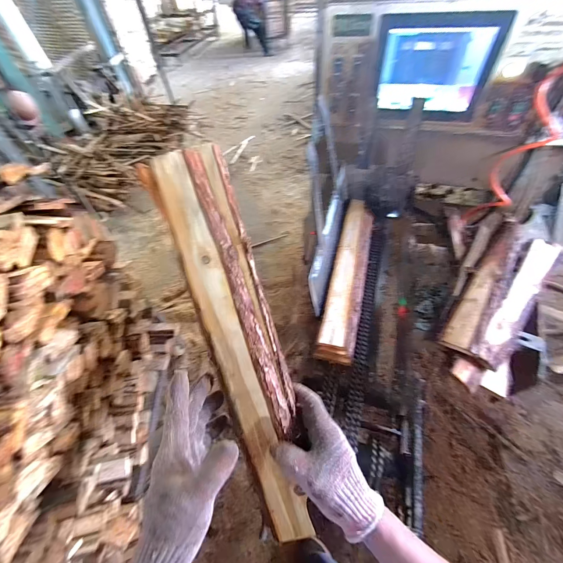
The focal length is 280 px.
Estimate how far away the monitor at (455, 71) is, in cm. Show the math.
Edges: (380, 27), (511, 27)
Physical span ≈ 34.8 cm
Span in pixels = 511 - 380 = 131 px
Depth = focal length · physical span / span in pixels = 280 · 34.8 / 131 = 74.4 cm
